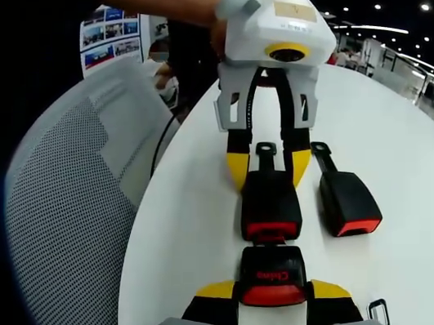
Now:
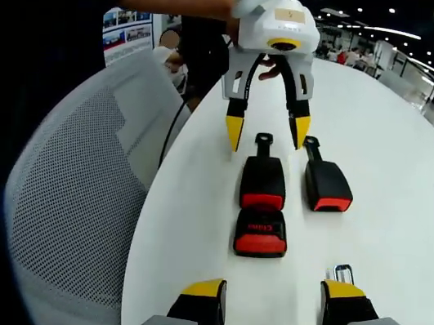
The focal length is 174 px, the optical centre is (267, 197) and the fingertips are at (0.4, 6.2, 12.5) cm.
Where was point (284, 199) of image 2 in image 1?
[299, 227]
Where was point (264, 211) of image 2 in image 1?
[274, 240]
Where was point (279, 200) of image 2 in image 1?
[292, 228]
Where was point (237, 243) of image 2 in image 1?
[245, 295]
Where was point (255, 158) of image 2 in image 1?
[257, 174]
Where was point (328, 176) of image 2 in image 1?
[351, 193]
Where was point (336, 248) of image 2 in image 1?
[366, 278]
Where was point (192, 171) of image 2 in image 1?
[187, 195]
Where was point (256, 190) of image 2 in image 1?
[262, 217]
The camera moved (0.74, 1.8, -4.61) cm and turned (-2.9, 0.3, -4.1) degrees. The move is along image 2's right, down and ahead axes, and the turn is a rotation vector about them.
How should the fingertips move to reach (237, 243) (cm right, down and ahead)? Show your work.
Same point in image 1: (245, 295)
Lens distortion: too large to triangulate
Estimated depth ≈ 15.3 cm
Right of the camera ≈ -2.7 cm
Down from the camera ≈ 4.2 cm
From the fingertips = (right, down, depth) − fingertips = (-2.7, 4.2, 15.3) − (0.4, 6.2, 12.5) = (-3.1, -2.0, 2.8) cm
Between the fingers? no
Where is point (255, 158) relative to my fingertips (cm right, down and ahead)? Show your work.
Same point in image 1: (257, 174)
Lens distortion: small
Without the rotation = (257, 174) rotated by (2.9, -0.3, 4.1) degrees = (258, 164)
Disparity in y = 164 − 158 = 6 px, too small to triangulate
Estimated depth ≈ 21.7 cm
Right of the camera = (x − centre x) × depth ÷ focal length = (255 − 267) × 21.7 ÷ 174 = -1.5 cm
Down from the camera = (y − centre y) × depth ÷ focal length = (158 − 197) × 21.7 ÷ 174 = -4.9 cm
From the fingertips = (right, down, depth) − fingertips = (-1.5, -4.9, 21.7) − (0.4, 6.2, 12.5) = (-1.9, -11.1, 9.2) cm
Between the fingers? no
